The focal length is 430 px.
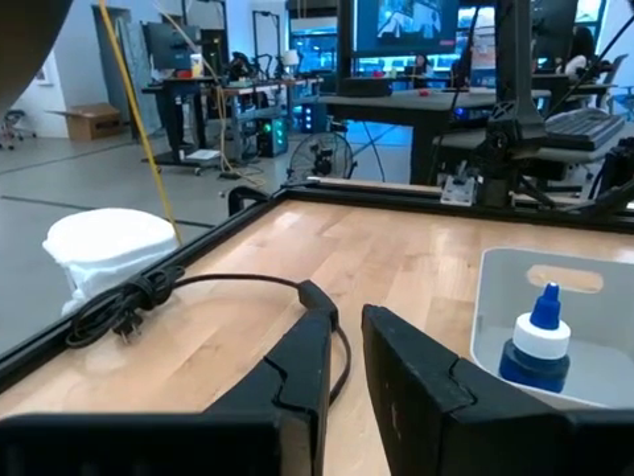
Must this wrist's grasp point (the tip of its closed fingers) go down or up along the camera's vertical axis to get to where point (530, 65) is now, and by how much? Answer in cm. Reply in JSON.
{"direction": "up", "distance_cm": 27.3}

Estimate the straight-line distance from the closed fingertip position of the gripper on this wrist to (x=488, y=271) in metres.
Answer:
0.324

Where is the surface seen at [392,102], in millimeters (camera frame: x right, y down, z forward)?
(208, -374, 1191)

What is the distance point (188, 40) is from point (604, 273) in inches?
166.51

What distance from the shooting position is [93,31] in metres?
5.104

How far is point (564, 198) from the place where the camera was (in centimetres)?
72.3

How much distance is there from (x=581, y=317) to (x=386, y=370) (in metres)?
0.377

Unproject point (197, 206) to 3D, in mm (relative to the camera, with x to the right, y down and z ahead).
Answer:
(-894, -231, 3167)

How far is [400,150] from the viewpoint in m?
3.483

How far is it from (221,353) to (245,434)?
36.6cm

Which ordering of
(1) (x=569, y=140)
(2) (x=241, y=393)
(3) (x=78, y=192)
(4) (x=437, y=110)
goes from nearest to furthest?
(2) (x=241, y=393), (1) (x=569, y=140), (4) (x=437, y=110), (3) (x=78, y=192)

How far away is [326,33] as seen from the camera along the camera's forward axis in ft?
15.133

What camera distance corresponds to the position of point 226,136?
422.6 centimetres

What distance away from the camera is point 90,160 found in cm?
452.6

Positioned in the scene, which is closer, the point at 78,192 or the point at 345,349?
the point at 345,349

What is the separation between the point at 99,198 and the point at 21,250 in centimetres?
95.3

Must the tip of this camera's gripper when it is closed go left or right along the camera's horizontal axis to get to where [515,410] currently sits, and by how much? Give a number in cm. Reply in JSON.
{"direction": "right", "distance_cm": 2.0}

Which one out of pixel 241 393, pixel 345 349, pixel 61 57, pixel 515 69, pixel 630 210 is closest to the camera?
pixel 241 393

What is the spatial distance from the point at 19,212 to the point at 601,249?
3.619 metres

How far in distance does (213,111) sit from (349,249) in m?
4.029

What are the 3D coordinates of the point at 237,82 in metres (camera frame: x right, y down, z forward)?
(-0.776, -1.498, 4.113)

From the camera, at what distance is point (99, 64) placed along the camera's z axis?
526.7 centimetres

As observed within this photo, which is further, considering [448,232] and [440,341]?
[448,232]

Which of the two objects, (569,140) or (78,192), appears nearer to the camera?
(569,140)

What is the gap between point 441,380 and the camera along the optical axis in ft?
0.221

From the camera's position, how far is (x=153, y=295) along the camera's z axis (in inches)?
16.59

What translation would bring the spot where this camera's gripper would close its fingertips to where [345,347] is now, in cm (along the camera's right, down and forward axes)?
(1.9, 7.8, 27.5)
